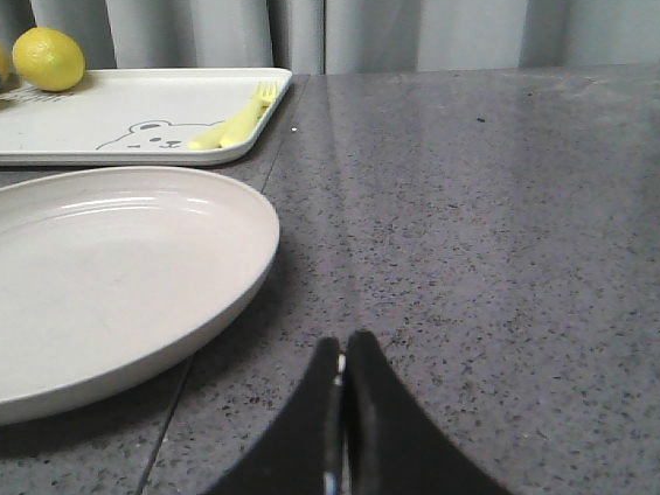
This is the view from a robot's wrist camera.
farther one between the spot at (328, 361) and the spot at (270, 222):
the spot at (270, 222)
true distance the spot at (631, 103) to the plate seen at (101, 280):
19.1 inches
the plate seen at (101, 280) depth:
11.7 inches
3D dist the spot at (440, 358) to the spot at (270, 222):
4.3 inches
